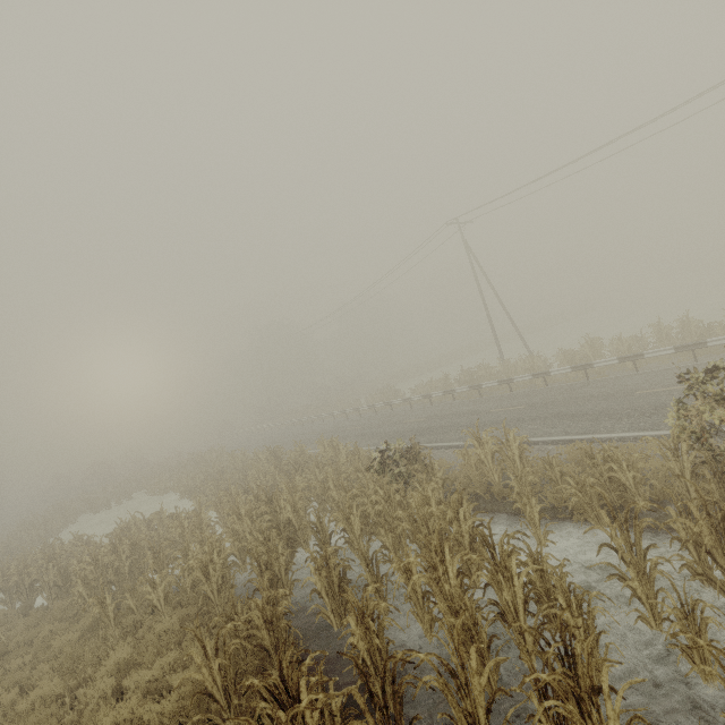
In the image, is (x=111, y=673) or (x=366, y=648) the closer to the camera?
(x=366, y=648)

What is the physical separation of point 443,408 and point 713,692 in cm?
1775

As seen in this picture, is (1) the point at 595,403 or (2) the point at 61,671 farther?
(1) the point at 595,403

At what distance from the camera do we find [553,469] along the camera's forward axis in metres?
8.27

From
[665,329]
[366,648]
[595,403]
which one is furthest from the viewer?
[665,329]

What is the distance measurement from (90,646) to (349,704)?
7896 mm

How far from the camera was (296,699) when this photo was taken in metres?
3.88

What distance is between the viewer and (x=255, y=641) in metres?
6.31

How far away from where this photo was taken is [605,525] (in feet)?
23.8

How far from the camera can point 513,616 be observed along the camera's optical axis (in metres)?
5.00

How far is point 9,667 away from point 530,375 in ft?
71.8

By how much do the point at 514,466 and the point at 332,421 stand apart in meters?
25.0

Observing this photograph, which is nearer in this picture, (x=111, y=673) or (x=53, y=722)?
(x=53, y=722)

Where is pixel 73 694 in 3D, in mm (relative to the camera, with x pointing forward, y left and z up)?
(7676, 6129, -7040)

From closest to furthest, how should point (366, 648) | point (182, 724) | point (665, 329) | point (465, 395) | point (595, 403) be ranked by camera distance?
point (366, 648) < point (182, 724) < point (595, 403) < point (665, 329) < point (465, 395)

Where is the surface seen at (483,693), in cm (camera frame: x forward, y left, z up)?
(376, -125, -344)

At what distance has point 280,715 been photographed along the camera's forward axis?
375 centimetres

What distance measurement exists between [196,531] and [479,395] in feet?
57.3

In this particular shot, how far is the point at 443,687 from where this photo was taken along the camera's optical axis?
3.76 meters
